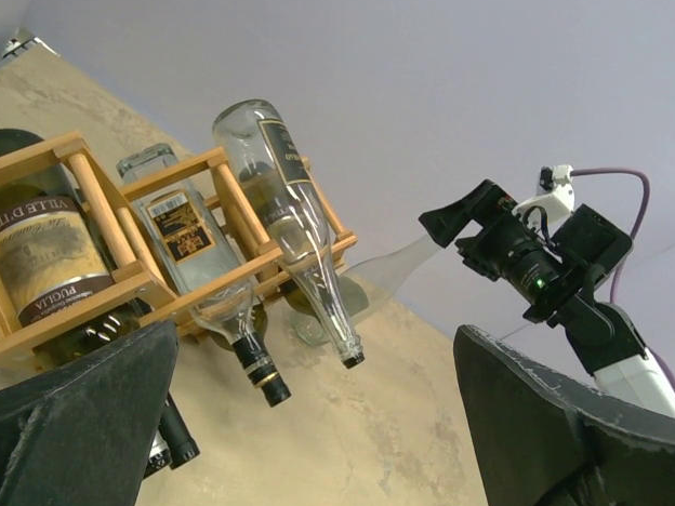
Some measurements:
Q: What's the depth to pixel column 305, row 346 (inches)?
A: 30.8 in
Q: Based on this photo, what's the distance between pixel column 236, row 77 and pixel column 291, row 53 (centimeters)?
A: 10.2 cm
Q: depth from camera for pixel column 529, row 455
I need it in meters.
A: 0.091 m
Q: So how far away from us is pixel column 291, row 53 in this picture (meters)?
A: 0.758 m
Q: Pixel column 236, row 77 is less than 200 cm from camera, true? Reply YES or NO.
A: YES
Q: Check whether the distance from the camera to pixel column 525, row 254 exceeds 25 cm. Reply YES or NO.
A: YES
